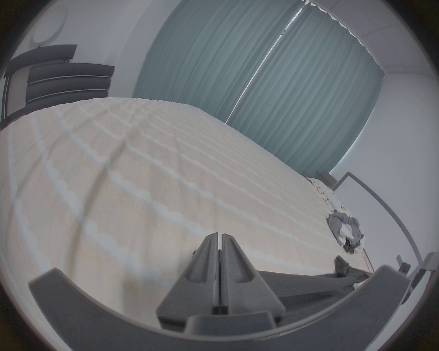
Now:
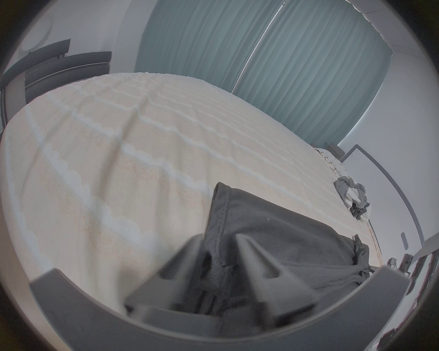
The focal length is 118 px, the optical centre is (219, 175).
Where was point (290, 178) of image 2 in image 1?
[281, 237]
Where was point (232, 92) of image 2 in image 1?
[226, 121]
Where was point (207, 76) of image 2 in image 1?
[204, 103]
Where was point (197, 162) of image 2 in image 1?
[169, 246]
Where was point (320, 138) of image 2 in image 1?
[313, 166]
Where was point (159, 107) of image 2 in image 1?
[137, 153]
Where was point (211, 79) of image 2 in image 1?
[208, 106]
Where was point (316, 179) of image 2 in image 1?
[308, 223]
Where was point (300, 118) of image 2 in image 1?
[292, 147]
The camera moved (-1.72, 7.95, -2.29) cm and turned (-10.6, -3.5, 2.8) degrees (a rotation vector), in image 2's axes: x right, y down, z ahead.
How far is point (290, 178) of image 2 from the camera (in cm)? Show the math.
Same point in image 1: (281, 237)
Lens distortion: too large to triangulate
Depth by eye ≈ 26.5 cm
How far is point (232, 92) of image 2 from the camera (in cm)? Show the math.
Same point in image 1: (226, 121)
Lens distortion: too large to triangulate
Depth by eye ≈ 129.7 cm
